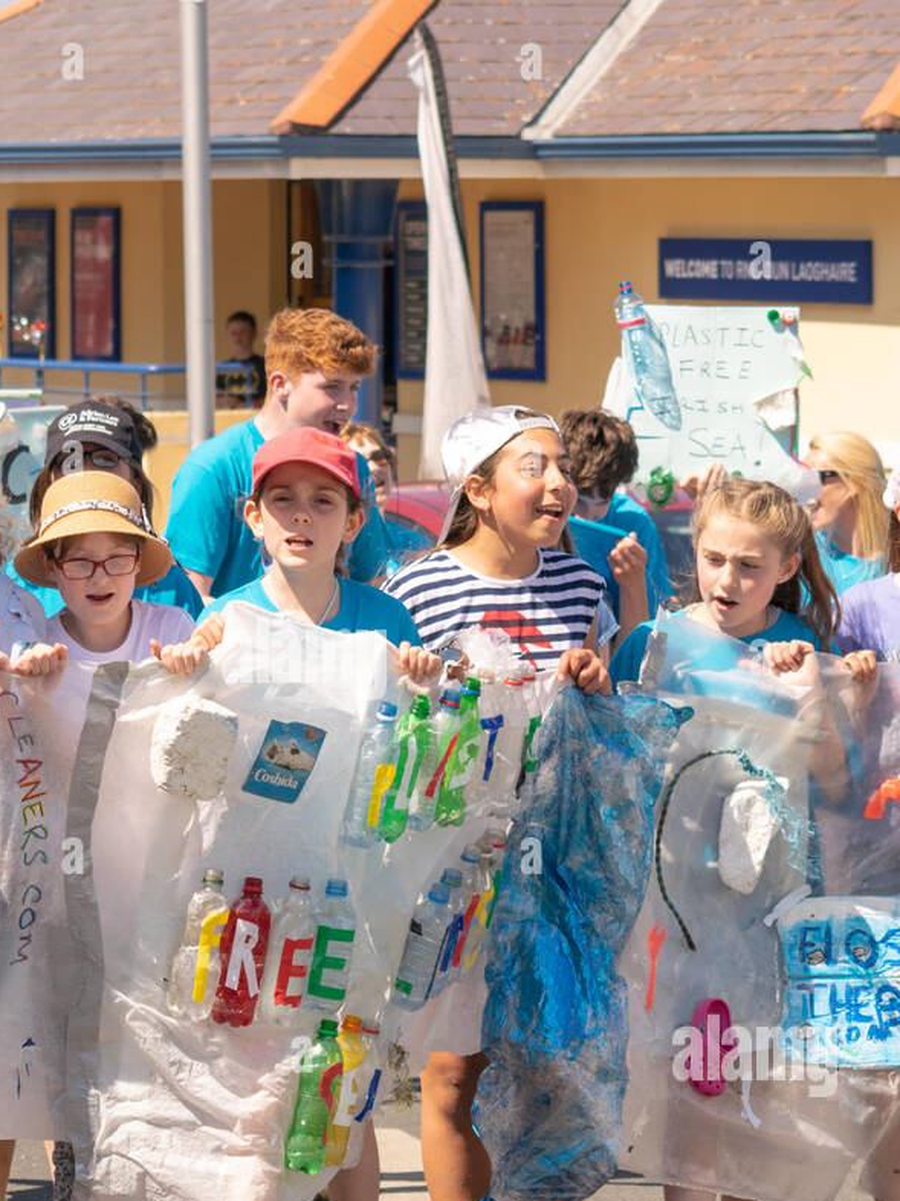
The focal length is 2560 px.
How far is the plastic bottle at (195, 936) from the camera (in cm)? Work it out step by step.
Edge pixels: (213, 869), (188, 1019)
True span ≈ 29.5 cm
Span in pixels = √((213 - 188)² + (1019 - 869)²) = 152 px
Distance = focal length × true span / span in pixels = 2560 × 29.5 / 152 = 496.8 cm
